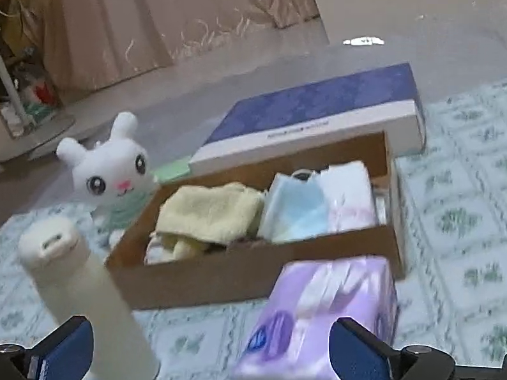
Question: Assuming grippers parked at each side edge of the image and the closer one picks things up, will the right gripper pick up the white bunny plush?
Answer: no

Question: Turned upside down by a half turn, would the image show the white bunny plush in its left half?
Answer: no

